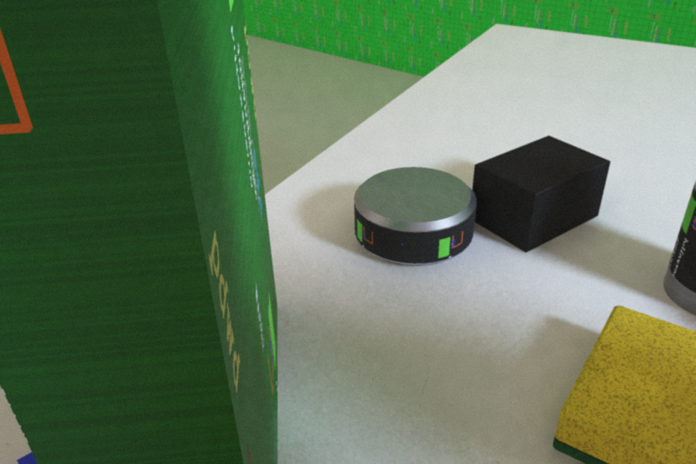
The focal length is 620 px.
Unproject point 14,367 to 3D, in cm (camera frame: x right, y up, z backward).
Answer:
(-7.5, -3.1, -14.1)

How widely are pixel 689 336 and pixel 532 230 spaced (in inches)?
4.91

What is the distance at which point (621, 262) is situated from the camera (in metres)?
0.418

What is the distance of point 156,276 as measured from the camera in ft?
0.430

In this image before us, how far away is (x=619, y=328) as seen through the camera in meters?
0.327

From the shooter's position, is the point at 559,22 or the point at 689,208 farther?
the point at 559,22

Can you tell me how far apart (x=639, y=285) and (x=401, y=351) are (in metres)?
0.165

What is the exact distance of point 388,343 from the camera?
0.359 metres

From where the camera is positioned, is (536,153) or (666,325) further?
(536,153)

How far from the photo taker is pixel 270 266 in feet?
1.133

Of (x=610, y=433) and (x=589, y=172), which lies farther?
(x=589, y=172)

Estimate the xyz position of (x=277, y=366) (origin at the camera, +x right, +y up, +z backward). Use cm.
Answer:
(-3.9, -7.4, -34.4)

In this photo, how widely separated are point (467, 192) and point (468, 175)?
0.317ft

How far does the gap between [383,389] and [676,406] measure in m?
0.139

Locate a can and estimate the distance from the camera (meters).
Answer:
[414, 215], 0.408 meters

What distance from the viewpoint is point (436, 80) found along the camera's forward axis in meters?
0.715

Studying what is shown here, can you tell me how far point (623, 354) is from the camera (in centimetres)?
31.2

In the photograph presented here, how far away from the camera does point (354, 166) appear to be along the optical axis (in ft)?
1.784
